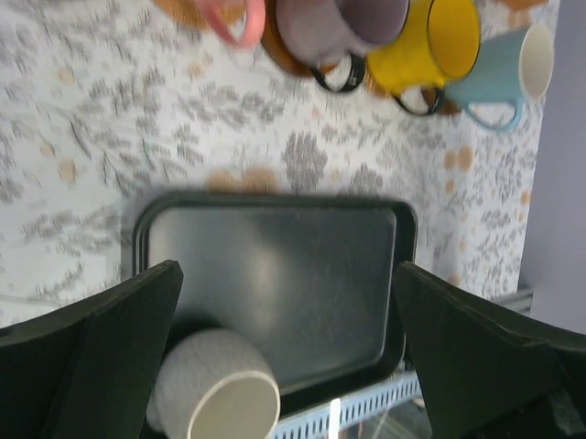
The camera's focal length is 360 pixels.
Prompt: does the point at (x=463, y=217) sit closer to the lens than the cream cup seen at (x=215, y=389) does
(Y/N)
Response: N

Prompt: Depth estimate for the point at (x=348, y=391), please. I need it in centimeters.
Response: ~43.6 cm

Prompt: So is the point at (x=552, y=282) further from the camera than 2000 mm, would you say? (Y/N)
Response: N

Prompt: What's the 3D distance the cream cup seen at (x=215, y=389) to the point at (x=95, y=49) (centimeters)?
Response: ~26.4 cm

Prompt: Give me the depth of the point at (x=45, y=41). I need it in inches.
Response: ~9.6 in

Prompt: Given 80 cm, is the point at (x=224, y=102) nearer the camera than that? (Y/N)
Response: Y

